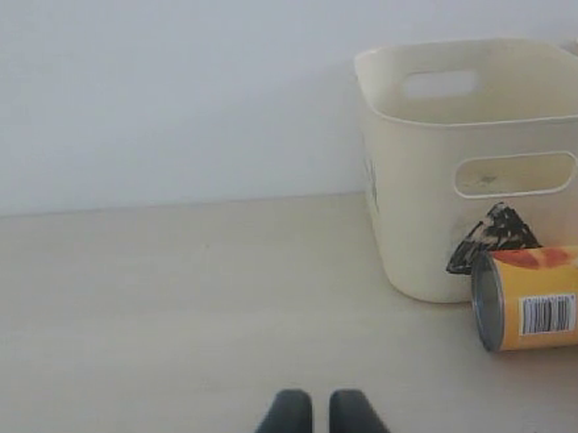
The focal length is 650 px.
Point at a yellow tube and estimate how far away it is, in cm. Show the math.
Pixel: (577, 298)
Edges: (569, 246), (577, 344)
Span in pixels = √((577 - 569)² + (344 - 246)²) = 98 px
True span ≈ 6.4 cm
Distance from the camera = focal length · true span / span in pixels = 650 · 6.4 / 98 = 42.4 cm
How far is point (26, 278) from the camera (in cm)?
57.2
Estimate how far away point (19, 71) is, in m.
0.600
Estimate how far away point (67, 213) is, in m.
0.686
